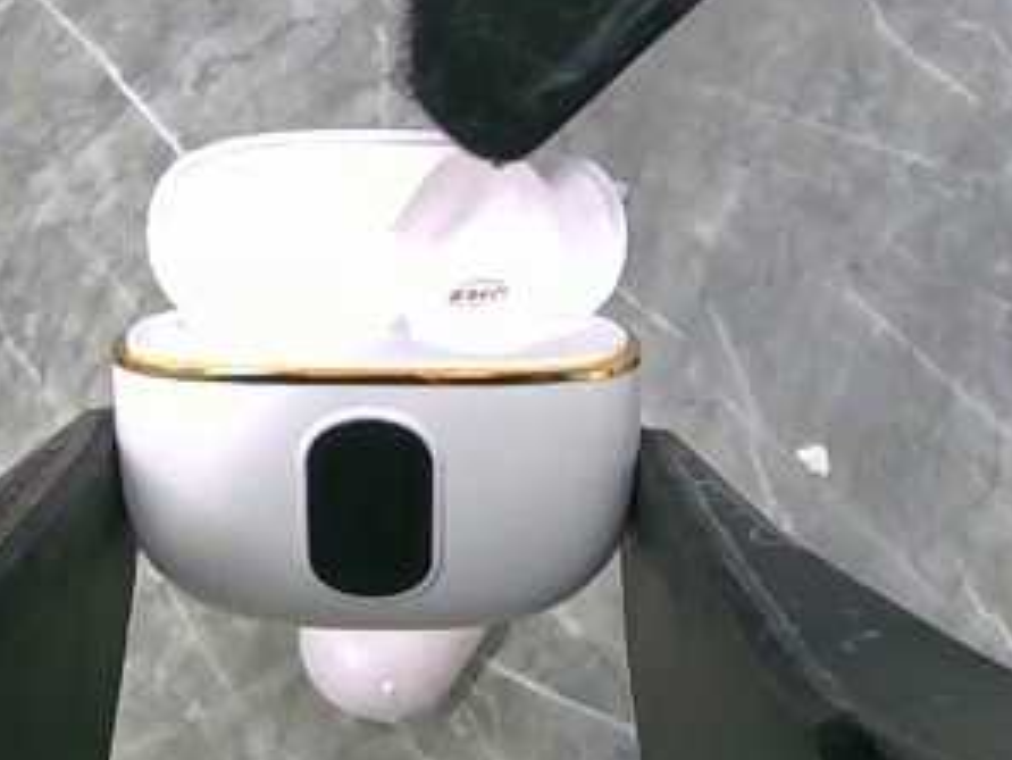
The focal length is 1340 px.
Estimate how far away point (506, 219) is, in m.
0.131
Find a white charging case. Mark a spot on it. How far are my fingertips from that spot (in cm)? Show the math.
Where the fingertips would meet: pixel (392, 453), depth ≈ 14.9 cm
White charging case: pixel (332, 472), depth ≈ 12.7 cm
Forward = object depth - fingertip depth = 12.7 - 14.9 = -2.2 cm
Right of the fingertips ≈ -0.5 cm
Down from the fingertips ≈ -0.1 cm
Total distance = √(forward² + right² + down²) = √((-2.2)² + (-0.5)² + (-0.1)²) = 2.3 cm
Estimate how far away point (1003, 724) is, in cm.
6.9
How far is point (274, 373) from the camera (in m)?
0.125
